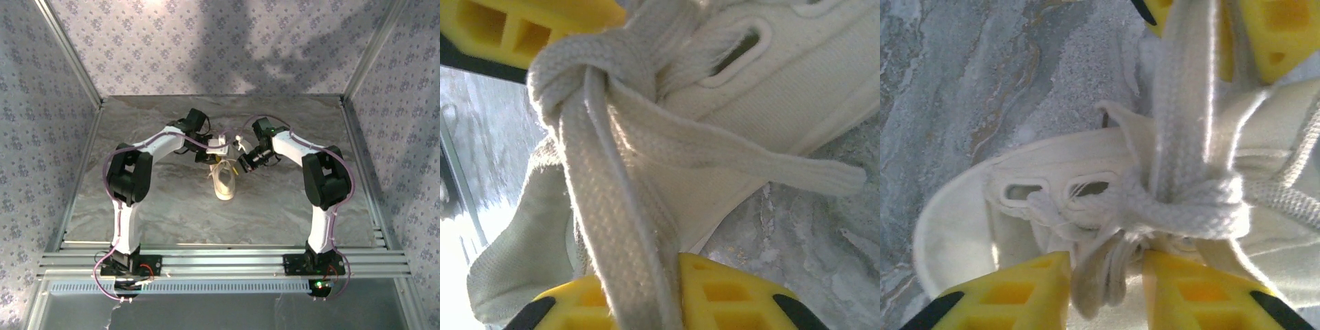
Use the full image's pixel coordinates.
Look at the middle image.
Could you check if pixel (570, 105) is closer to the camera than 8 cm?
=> Yes
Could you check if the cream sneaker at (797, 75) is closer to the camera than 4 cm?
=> No
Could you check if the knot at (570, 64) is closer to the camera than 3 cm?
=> No
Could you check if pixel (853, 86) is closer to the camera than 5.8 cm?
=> No
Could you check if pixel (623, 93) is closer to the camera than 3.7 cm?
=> No
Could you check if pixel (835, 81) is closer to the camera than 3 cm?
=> No
